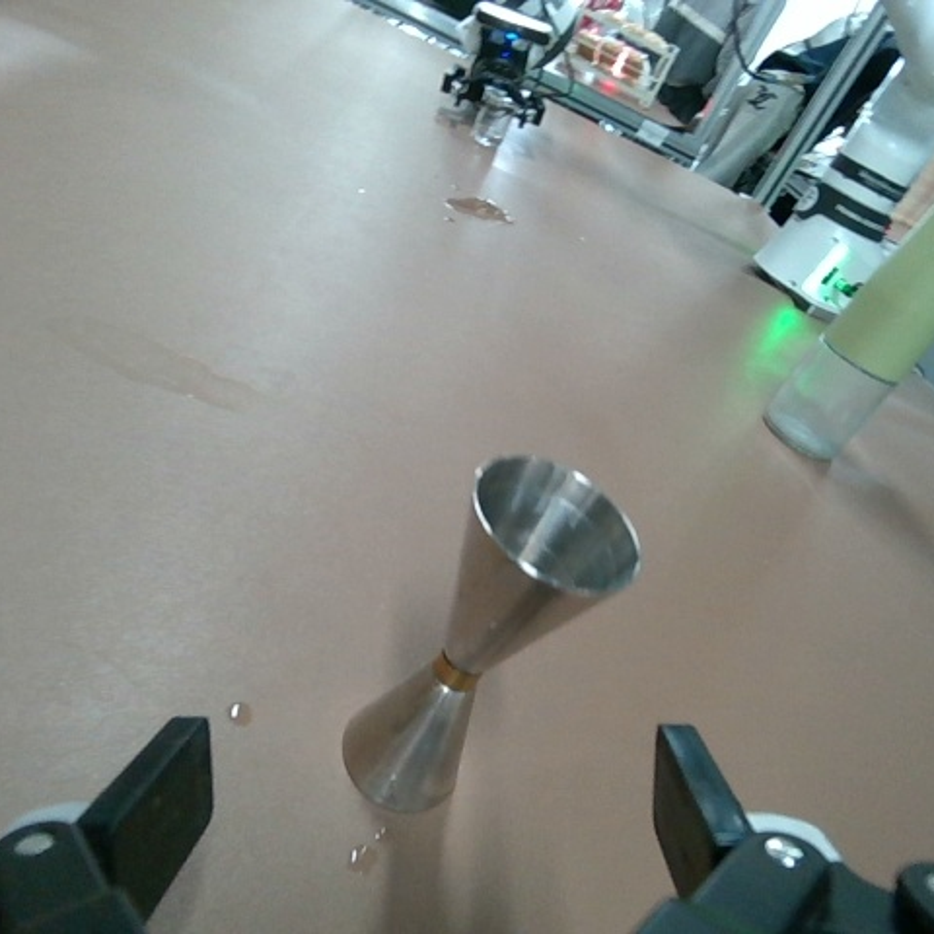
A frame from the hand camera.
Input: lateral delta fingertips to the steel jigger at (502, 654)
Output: right: 1.6 centimeters
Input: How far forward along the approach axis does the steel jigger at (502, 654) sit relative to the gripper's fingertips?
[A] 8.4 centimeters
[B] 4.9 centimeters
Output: B
